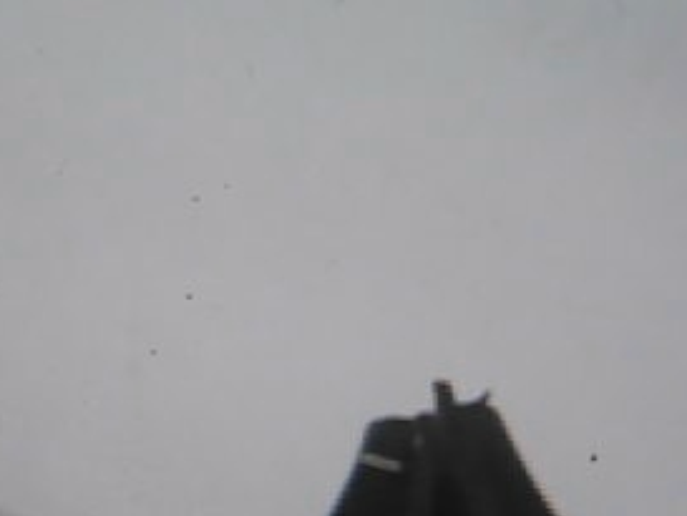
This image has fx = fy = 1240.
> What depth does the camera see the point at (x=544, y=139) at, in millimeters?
357mm.
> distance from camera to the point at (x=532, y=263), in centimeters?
34.5cm.
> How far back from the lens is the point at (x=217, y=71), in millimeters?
372mm.
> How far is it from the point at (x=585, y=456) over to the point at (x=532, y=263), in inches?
2.2in.
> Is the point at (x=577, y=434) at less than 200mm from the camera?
No.
